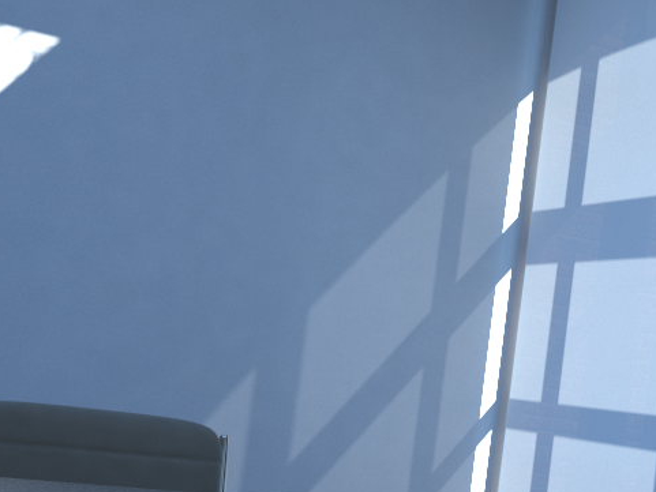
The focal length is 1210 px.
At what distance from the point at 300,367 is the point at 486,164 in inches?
51.7

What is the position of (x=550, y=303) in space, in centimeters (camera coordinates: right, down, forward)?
(99, 25, 532)

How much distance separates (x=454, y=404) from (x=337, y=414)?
595 mm

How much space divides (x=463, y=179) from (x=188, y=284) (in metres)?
1.40

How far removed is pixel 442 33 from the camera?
5534 millimetres

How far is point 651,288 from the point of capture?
15.5 ft

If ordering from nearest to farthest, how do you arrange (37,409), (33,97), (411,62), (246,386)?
1. (37,409)
2. (33,97)
3. (246,386)
4. (411,62)

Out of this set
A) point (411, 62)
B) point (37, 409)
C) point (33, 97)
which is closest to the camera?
point (37, 409)

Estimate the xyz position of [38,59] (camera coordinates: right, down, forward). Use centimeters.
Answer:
(-111, -71, 477)

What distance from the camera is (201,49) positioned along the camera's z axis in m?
5.05

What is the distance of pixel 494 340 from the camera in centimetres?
558

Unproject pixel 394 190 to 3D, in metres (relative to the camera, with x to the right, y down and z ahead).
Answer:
(0.30, -0.25, 5.39)

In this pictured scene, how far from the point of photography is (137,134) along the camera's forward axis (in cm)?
491

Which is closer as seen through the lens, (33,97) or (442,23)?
(33,97)

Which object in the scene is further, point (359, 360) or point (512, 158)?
point (512, 158)

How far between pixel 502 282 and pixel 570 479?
3.45ft

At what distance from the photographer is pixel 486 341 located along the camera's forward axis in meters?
5.56

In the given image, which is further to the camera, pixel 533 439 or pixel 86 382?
pixel 533 439

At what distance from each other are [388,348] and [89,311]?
4.39ft

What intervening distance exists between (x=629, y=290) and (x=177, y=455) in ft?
9.57

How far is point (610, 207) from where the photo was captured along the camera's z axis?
16.6 feet

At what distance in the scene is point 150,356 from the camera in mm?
4889

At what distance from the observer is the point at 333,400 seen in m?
5.22
